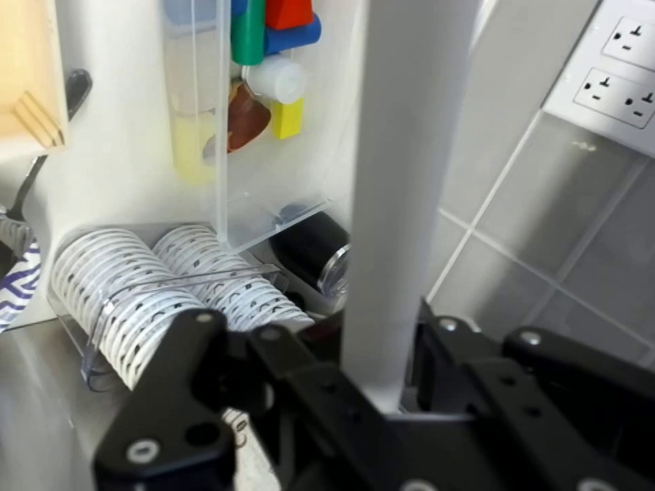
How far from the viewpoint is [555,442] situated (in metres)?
0.082

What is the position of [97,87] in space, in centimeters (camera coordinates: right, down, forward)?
(-18.0, -12.3, 37.9)

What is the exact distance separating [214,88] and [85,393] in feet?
0.959

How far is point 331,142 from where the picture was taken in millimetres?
641

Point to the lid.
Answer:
(406, 170)

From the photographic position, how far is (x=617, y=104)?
47.7 centimetres

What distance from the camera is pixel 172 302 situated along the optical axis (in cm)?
40.2

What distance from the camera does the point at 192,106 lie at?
435 mm

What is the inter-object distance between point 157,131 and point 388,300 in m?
0.392

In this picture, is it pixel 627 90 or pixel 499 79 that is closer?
pixel 627 90

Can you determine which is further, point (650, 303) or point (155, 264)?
point (650, 303)

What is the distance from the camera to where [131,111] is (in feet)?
1.350

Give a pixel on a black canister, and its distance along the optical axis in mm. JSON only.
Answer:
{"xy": [310, 249], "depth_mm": 606}

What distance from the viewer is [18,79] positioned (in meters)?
0.334

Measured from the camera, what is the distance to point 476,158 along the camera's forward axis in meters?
0.565

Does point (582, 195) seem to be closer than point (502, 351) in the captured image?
No

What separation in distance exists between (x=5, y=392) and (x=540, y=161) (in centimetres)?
54.6

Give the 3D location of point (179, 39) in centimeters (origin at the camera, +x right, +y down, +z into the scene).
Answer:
(-11.9, -16.6, 39.6)

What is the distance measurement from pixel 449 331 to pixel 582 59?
1.511ft
